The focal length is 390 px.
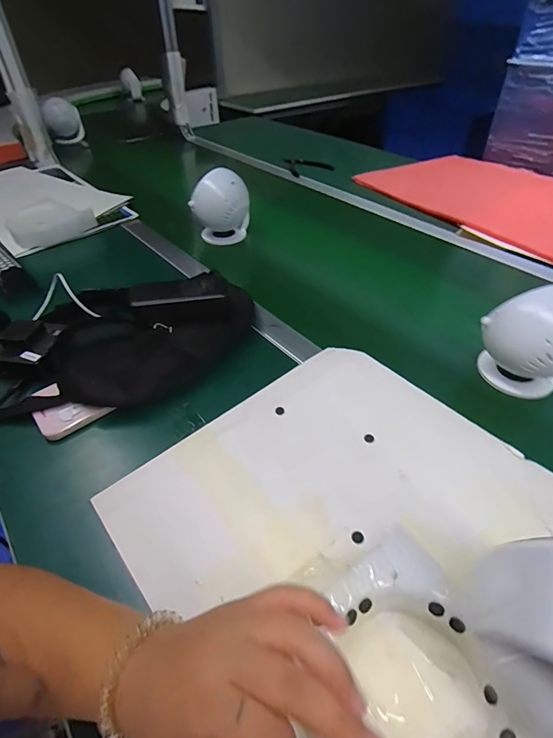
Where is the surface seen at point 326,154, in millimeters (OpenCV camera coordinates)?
(150, -645, 1186)

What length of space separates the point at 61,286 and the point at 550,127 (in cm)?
112.9

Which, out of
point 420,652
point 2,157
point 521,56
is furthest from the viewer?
point 2,157

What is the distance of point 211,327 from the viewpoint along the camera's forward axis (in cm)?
53.2

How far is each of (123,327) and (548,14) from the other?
1128 millimetres

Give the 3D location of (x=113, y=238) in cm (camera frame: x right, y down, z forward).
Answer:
(-32.9, -26.3, 79.4)

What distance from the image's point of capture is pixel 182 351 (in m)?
0.48

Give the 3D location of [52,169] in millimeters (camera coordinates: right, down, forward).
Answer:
(-614, -546, 1076)

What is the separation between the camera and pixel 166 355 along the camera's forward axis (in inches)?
18.81

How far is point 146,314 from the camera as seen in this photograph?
1.702ft

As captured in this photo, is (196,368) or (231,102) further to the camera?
(231,102)

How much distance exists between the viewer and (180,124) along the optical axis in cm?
130.8

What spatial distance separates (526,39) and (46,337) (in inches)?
46.76

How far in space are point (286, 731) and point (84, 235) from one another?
0.83 meters

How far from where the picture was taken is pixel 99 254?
78.4cm

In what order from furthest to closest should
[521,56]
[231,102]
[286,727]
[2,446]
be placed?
[231,102], [521,56], [2,446], [286,727]

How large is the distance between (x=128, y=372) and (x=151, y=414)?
0.06m

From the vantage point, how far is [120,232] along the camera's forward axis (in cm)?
79.9

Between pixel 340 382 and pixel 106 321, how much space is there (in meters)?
0.31

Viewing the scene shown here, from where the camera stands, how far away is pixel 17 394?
18.13 inches

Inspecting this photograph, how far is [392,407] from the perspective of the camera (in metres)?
0.44

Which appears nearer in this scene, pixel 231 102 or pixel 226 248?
pixel 226 248
